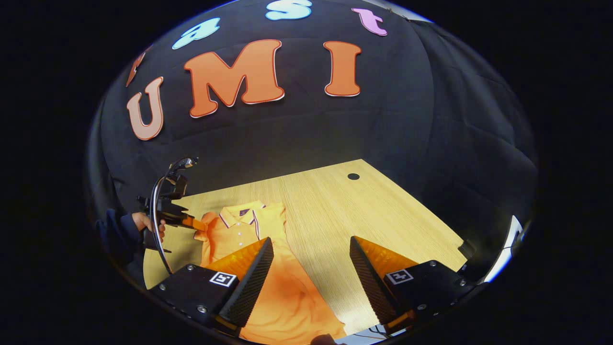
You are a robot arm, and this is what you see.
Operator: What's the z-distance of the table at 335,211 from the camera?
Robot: 47.9 centimeters
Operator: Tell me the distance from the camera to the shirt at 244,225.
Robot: 43.5 centimeters
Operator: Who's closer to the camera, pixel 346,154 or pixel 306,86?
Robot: pixel 306,86
